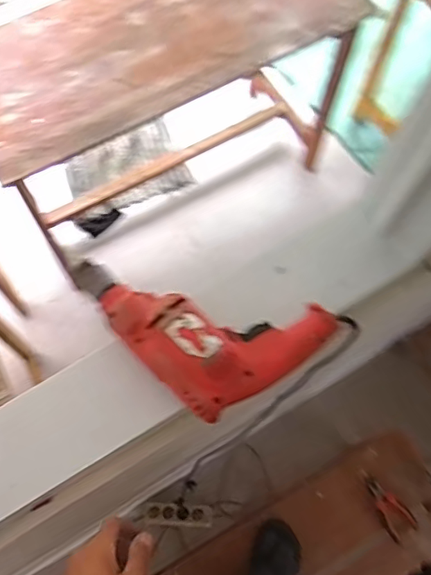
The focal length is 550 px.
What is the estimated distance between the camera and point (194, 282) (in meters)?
1.999

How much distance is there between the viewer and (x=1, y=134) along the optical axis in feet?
4.148

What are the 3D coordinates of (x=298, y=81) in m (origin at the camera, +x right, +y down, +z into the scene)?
(0.309, -0.779, 2.164)

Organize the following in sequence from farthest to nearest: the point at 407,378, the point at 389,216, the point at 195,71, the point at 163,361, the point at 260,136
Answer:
the point at 260,136, the point at 407,378, the point at 195,71, the point at 389,216, the point at 163,361

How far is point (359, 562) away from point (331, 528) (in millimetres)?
96

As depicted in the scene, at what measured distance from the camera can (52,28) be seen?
4.510ft

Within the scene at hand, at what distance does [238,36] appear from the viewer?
140.5cm

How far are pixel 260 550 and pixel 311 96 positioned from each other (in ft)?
5.358

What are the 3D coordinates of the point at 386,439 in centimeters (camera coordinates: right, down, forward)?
(42.3, 38.1, 138.6)

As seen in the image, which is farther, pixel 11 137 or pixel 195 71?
pixel 195 71

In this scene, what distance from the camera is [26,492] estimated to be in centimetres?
53.5

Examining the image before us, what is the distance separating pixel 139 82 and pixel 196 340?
3.368 feet

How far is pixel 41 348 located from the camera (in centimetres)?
176.8

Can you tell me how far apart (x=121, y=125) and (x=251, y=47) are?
381 millimetres

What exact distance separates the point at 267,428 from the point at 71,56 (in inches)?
47.05

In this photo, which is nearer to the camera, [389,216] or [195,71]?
[389,216]

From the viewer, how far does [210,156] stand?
80.12 inches

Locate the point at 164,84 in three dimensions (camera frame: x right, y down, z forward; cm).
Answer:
(-13.0, -49.8, 137.4)

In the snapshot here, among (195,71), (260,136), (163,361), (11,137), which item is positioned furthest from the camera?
(260,136)

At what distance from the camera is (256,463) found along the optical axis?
172.6cm

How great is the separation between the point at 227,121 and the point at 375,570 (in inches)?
63.14

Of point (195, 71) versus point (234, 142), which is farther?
point (234, 142)

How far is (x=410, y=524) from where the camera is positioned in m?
1.318
